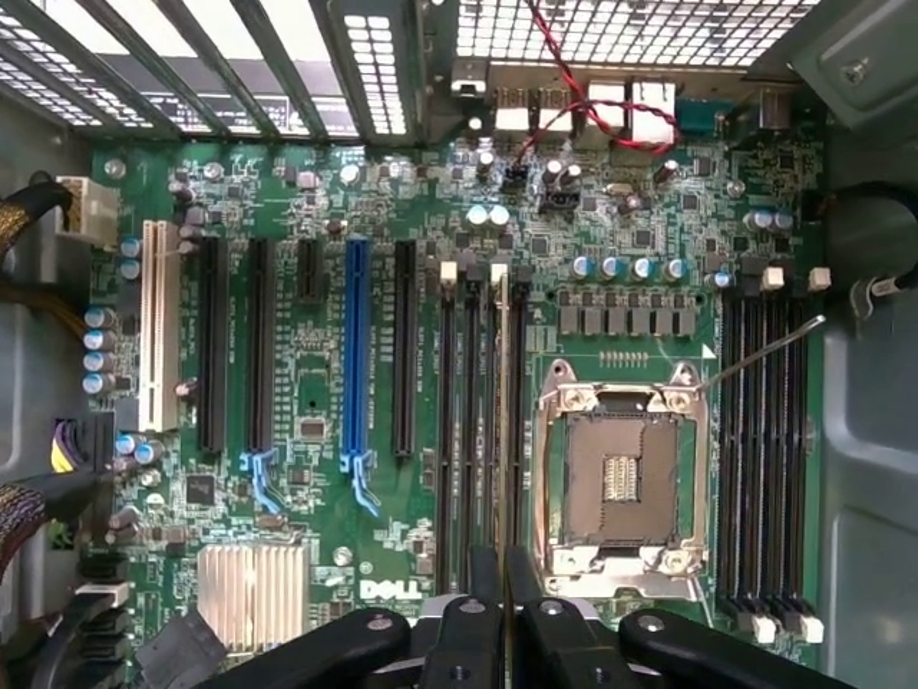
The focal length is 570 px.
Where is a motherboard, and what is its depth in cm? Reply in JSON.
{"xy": [370, 365], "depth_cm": 24.8}
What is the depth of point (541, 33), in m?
0.20
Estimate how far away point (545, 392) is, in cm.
24.9
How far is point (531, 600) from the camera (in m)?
0.12
